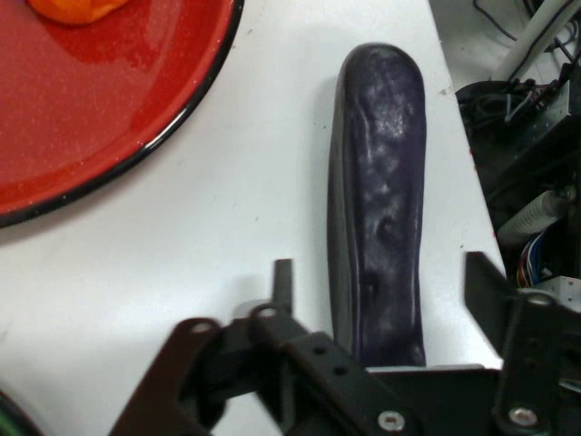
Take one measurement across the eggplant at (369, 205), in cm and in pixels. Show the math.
Real span ≈ 4.1 cm
Opposite edges: (328, 205), (422, 205)
Apparent span = 422 - 328 = 94 px
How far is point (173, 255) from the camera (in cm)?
23.8
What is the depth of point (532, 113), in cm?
67.6
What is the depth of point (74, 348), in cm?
22.4
